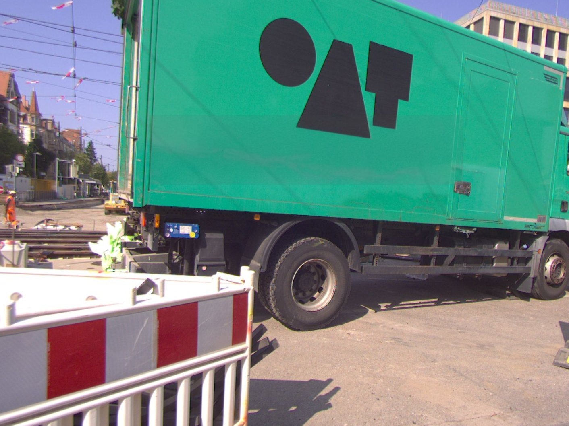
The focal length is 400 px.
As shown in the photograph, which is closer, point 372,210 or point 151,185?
point 151,185

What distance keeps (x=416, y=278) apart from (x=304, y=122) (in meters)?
4.12

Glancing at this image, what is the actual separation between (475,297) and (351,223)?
7.10ft

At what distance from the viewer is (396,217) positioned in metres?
5.93

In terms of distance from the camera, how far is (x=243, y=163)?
3984mm

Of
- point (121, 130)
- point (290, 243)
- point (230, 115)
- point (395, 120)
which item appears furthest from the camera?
point (121, 130)

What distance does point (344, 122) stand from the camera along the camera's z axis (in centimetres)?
452

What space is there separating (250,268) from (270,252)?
27 cm

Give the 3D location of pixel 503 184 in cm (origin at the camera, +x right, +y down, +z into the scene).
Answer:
(322, -41, 579)

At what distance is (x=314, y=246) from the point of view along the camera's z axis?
4.56 m

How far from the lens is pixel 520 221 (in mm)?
6295

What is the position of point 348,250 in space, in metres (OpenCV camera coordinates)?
(0.79, 0.45, 4.90)

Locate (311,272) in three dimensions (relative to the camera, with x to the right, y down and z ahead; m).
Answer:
(0.33, 0.69, 4.79)

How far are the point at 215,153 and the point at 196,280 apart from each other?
9.15 feet

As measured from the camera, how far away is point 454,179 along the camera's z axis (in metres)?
5.34

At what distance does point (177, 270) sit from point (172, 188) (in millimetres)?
815

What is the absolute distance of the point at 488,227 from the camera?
6.20 metres

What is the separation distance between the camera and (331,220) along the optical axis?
5045 mm

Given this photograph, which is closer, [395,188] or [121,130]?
[395,188]

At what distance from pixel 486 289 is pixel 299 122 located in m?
4.40

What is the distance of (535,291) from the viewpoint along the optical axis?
6.28m

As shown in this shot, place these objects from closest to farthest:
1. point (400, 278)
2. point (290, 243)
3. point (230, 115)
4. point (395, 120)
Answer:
point (230, 115) → point (290, 243) → point (395, 120) → point (400, 278)
